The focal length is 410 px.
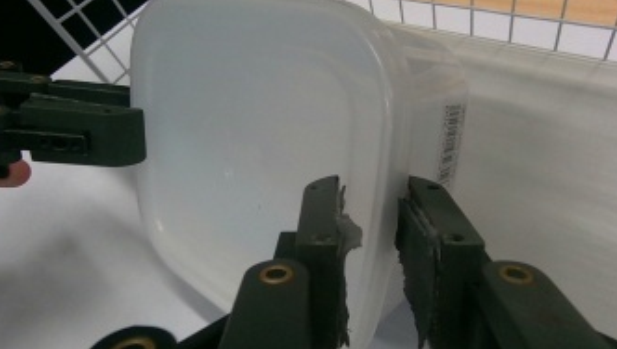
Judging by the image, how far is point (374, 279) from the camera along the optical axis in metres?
0.103

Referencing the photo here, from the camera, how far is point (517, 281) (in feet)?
0.209

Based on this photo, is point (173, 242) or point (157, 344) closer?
point (157, 344)

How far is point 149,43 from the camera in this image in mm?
172

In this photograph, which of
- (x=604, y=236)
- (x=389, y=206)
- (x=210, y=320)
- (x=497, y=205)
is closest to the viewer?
(x=389, y=206)

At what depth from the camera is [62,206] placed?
29.6 centimetres

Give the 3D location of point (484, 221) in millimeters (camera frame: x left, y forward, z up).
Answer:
(-78, 173, -21)

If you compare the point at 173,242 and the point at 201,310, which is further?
the point at 201,310

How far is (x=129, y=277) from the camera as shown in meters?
0.238

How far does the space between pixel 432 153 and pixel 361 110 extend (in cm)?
3.4

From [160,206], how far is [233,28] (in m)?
0.096

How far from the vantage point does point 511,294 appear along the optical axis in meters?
0.060

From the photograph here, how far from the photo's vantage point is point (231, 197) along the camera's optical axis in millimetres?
162

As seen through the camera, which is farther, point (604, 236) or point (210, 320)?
point (210, 320)

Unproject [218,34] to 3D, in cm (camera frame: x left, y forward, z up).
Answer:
(3.0, 14.1, 4.7)

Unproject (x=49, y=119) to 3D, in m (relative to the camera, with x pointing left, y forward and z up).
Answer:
(0.105, 0.172, 0.022)

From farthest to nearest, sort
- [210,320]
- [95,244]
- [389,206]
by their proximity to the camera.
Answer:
1. [95,244]
2. [210,320]
3. [389,206]

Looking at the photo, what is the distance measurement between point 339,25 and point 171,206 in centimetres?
12.3

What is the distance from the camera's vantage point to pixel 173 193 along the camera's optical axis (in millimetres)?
184

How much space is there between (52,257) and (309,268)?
25.6cm

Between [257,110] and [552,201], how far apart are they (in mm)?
132

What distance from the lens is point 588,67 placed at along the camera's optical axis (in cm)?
21.2
